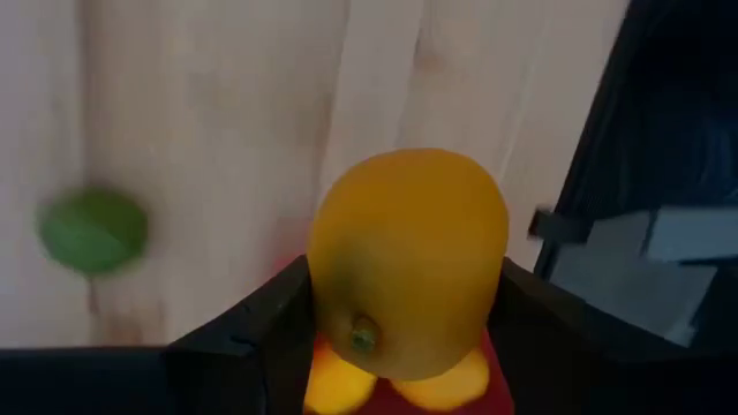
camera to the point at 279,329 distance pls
approximately 0.069 metres

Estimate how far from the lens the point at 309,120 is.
approximately 0.240 metres

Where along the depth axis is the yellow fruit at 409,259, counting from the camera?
approximately 0.081 metres

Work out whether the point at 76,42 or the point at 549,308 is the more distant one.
the point at 76,42

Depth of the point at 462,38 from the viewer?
approximately 0.248 metres

